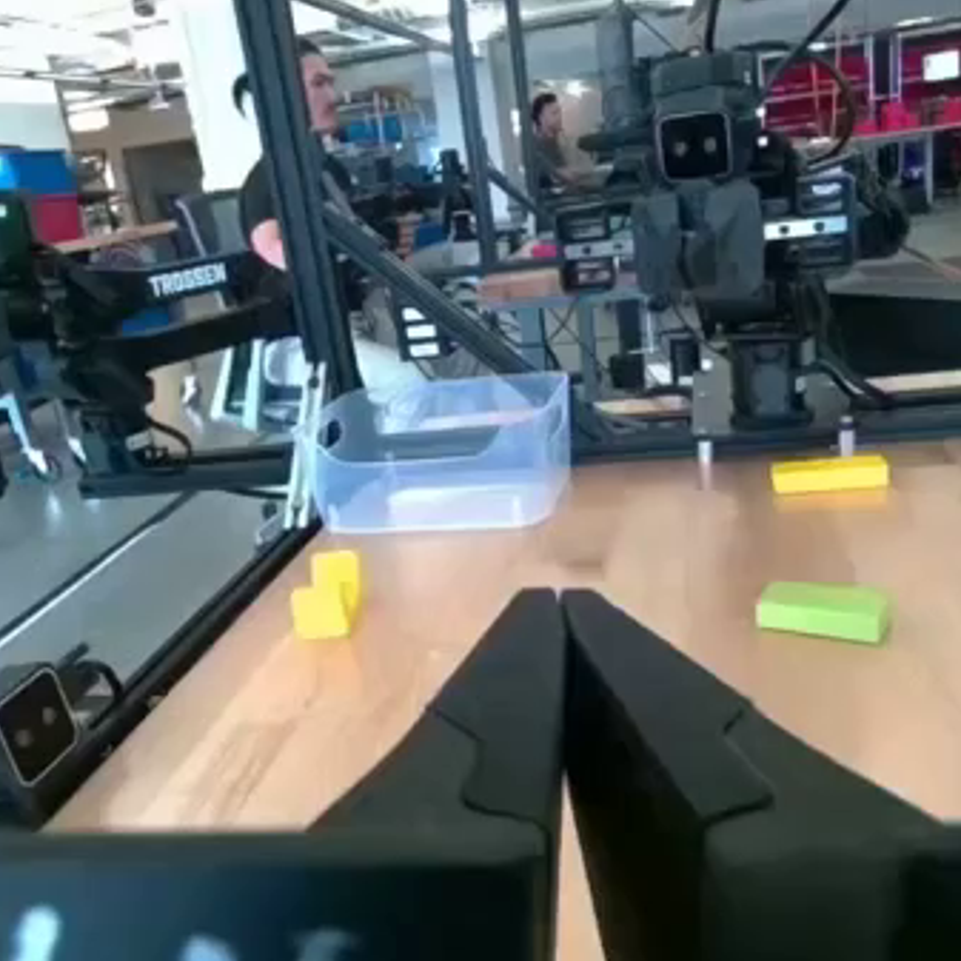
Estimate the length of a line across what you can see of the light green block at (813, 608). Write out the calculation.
True span ≈ 6.2 cm
Opposite edges: (761, 601), (888, 619)
Apparent span = √((888 − 761)² + (619 − 601)²) = 128 px
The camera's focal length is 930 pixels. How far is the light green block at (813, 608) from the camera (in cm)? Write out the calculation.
Depth = focal length × true span / apparent span = 930 × 6.2 / 128 = 45.0 cm
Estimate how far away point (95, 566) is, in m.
2.93
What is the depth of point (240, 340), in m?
0.93
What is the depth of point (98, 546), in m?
3.09
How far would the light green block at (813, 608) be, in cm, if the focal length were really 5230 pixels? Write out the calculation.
Depth = focal length × true span / apparent span = 5230 × 6.2 / 128 = 253.3 cm
